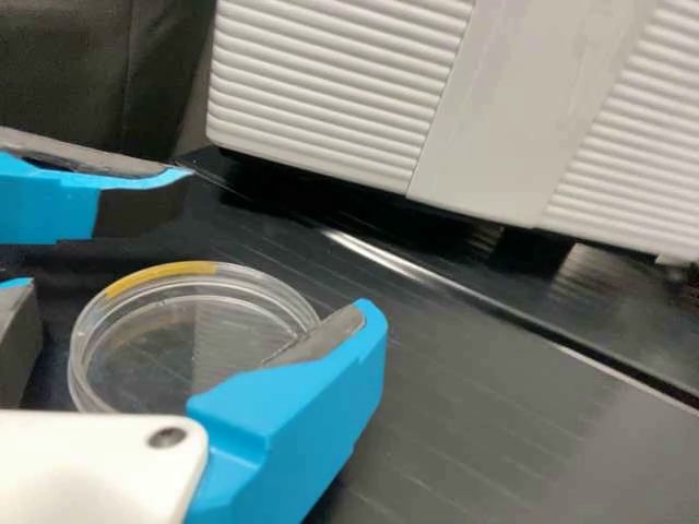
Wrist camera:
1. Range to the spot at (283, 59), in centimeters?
23.8 cm
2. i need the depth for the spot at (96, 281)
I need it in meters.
0.216 m
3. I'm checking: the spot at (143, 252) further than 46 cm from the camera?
No
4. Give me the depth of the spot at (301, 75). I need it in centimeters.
24.1 cm
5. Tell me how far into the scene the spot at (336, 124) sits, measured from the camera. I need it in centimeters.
25.3 cm
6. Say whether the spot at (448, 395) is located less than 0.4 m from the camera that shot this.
Yes
